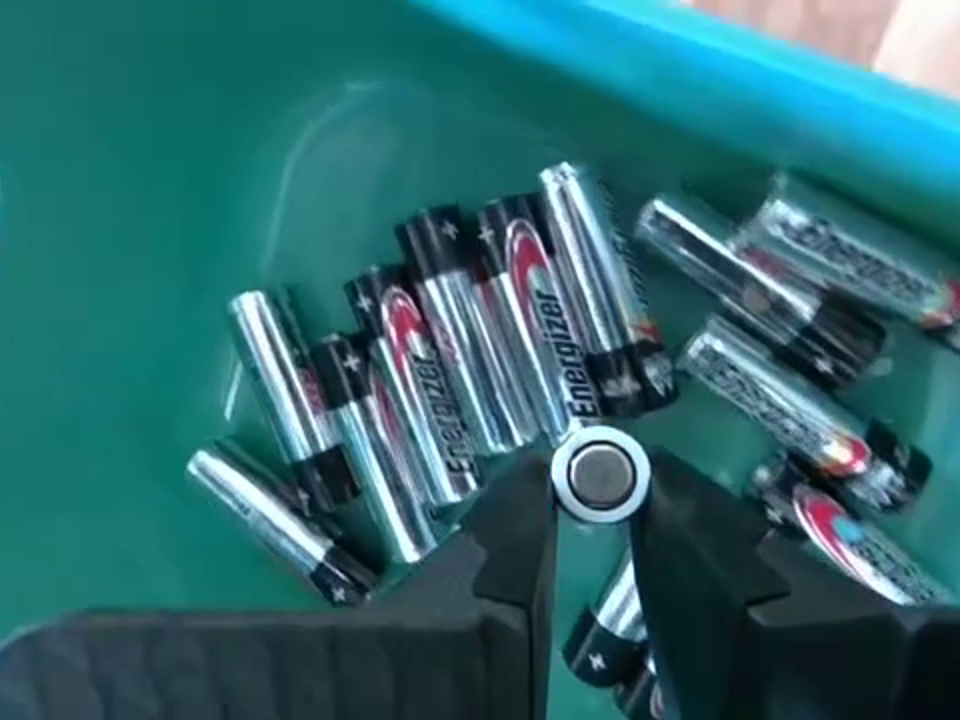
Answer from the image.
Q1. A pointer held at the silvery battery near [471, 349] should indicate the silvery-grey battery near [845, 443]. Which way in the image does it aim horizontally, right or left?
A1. Right

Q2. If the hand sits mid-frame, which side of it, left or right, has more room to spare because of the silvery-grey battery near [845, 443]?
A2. Left

